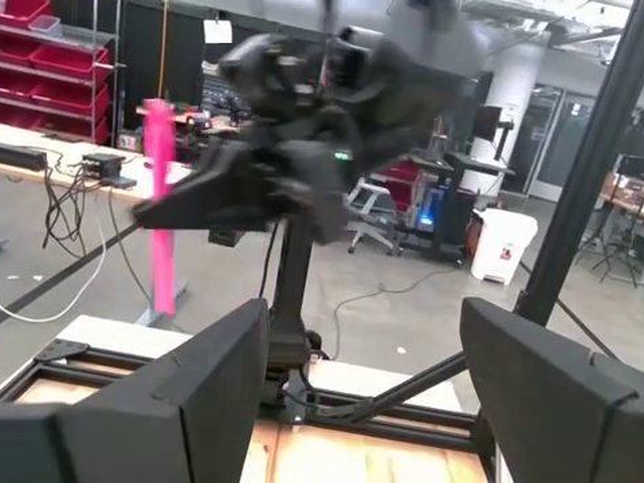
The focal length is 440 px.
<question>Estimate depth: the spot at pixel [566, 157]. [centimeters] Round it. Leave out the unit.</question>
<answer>486</answer>
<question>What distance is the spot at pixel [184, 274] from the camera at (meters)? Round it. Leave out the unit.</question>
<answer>2.83</answer>
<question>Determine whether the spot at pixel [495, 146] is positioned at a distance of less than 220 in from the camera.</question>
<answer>yes</answer>
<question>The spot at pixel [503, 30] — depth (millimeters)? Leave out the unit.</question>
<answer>4858</answer>
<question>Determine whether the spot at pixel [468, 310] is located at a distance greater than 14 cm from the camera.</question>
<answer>no</answer>
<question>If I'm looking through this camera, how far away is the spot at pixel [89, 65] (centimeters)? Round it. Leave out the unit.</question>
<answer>445</answer>
